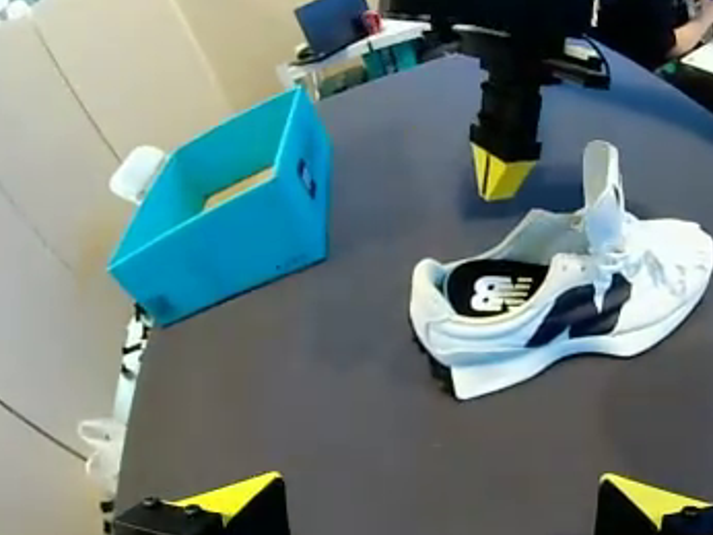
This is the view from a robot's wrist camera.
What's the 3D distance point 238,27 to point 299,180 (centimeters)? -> 232.2 cm.
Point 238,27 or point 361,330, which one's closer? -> Point 361,330.
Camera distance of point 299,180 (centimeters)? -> 58.6 cm.
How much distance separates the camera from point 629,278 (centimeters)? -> 29.8 cm.
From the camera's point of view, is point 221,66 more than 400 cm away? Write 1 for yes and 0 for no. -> 0
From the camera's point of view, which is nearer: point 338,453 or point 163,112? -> Point 338,453.
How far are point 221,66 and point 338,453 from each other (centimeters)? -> 278.1 cm.
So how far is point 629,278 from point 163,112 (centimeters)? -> 281.6 cm.
